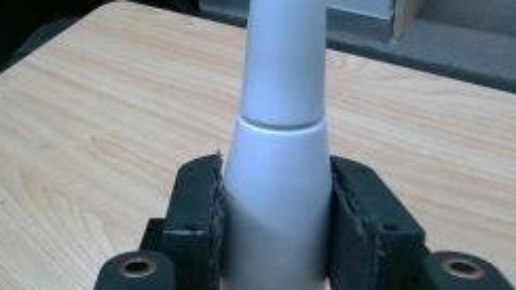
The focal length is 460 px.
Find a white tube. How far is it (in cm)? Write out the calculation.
Pixel: (278, 176)
Edge pixels: (227, 164), (329, 166)
Apparent size = √((329 − 227)² + (166 − 164)²) = 102 px
Actual size ≈ 2.0 cm
Depth = focal length × actual size ÷ apparent size = 460 × 2.0 ÷ 102 = 9.0 cm
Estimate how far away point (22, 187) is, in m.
0.332
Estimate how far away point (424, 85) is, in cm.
35.0
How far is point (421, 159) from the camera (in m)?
0.301
